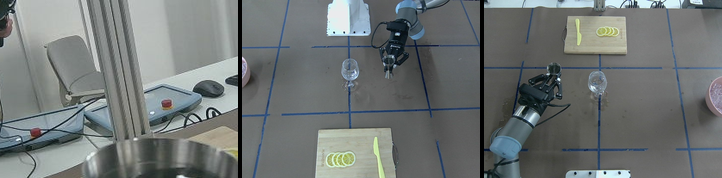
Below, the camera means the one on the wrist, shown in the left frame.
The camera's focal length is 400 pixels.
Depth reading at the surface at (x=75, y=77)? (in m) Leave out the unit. 2.20
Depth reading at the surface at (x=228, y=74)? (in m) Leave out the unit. 1.38
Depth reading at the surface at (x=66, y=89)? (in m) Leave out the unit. 2.11
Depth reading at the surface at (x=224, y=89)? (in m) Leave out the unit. 1.23
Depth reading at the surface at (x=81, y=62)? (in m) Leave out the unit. 2.31
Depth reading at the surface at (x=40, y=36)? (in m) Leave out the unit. 2.52
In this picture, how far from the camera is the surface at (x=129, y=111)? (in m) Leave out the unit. 0.67
